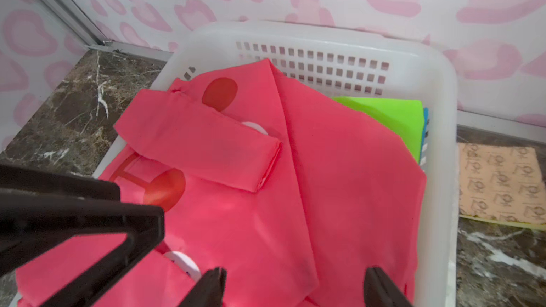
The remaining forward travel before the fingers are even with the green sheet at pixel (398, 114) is 4.3 in.
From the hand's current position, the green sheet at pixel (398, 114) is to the right.
